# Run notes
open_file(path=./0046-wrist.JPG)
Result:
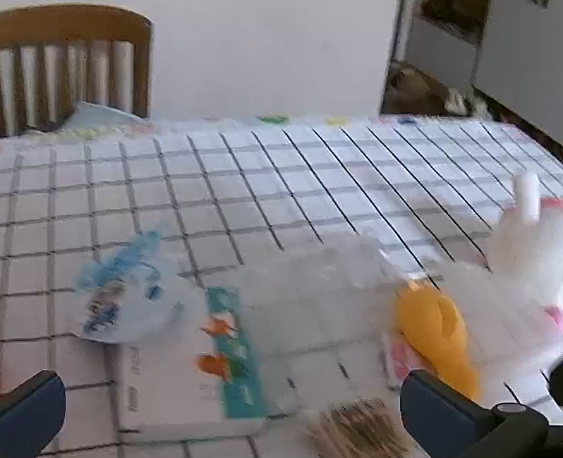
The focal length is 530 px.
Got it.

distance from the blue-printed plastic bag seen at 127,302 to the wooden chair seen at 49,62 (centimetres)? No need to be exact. 93cm
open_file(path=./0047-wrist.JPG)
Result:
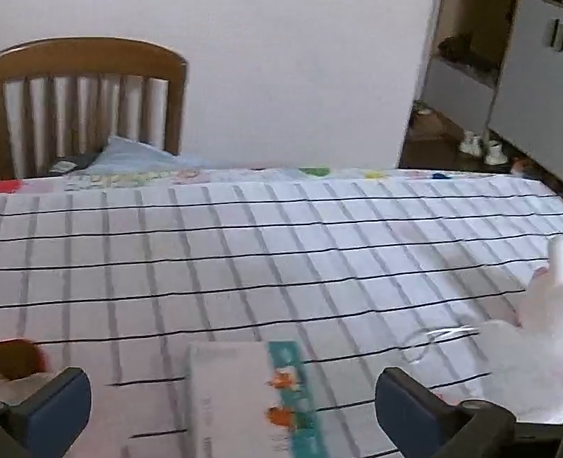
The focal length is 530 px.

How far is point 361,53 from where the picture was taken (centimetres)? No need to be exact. 135cm
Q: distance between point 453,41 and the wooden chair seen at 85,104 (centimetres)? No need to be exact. 252cm
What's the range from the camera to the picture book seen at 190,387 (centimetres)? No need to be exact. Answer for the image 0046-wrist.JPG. 29cm
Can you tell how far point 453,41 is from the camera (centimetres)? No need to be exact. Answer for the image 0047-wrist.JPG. 295cm
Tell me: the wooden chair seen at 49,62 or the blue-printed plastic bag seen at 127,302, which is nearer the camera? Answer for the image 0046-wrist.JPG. the blue-printed plastic bag
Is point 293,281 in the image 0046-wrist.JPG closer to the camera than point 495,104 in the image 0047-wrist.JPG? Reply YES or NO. YES
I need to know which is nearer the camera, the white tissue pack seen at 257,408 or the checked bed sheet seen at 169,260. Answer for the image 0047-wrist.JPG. the white tissue pack
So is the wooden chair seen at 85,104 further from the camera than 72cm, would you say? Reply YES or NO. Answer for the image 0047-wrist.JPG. YES
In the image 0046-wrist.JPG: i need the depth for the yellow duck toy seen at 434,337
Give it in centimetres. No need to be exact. 35cm
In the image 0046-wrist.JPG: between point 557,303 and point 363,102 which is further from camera point 363,102
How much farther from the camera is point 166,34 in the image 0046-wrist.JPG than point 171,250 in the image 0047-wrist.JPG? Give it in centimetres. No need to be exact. 67cm
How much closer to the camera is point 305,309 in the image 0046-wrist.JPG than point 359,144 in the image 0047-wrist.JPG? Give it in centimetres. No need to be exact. 113cm
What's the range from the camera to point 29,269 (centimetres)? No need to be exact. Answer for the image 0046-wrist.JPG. 38cm
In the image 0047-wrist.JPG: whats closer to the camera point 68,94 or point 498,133 point 68,94
